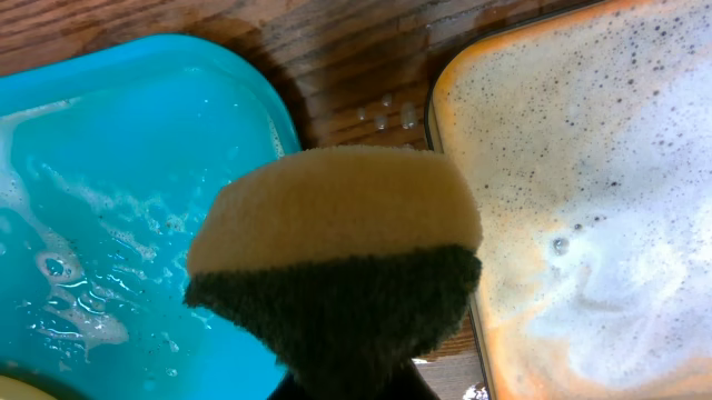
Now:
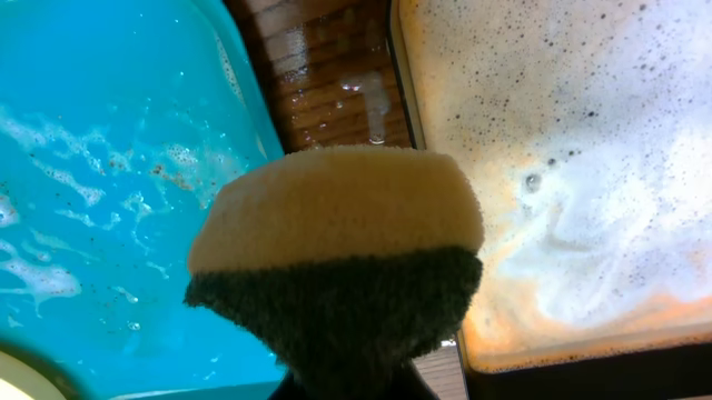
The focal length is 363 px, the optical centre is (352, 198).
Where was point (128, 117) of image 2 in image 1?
[186, 185]
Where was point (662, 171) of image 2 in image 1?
[690, 236]
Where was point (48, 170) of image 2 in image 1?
[112, 230]
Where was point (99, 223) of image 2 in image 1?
[152, 277]
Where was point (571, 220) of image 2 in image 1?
[600, 281]
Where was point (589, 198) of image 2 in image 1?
[617, 260]
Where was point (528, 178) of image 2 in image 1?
[556, 241]
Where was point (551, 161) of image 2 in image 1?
[577, 226]
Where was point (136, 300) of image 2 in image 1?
[177, 348]
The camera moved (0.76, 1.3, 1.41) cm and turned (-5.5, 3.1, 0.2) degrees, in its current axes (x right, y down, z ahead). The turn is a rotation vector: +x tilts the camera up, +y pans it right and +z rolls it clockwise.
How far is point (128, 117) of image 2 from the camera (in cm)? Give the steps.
Same point in image 1: (186, 185)
Lens distortion: small
Without the rotation = (186, 185) rotated by (5.5, -3.1, -0.2) degrees = (160, 150)
Parallax in y = 150 - 117 = 33 px
Pixels from centre = 150 - 198 = -48 px
Depth = (focal length · move down - pixels from centre · move ahead) / parallax = (363 · 1.3 - (-48) · 1.41) / 33 = (471.9 - (-67.68)) / 33 = 539.58 / 33 = 16.4 cm
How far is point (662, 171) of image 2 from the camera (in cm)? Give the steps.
Same point in image 1: (690, 236)
Lens distortion: small
Without the rotation = (690, 236) rotated by (5.5, -3.1, -0.2) degrees = (654, 199)
Parallax in y = 199 - 171 = 28 px
Pixels from centre = 199 - 198 = 1 px
Depth = (focal length · move down - pixels from centre · move ahead) / parallax = (363 · 1.3 - 1 · 1.41) / 28 = (471.9 - 1.41) / 28 = 470.49 / 28 = 16.8 cm
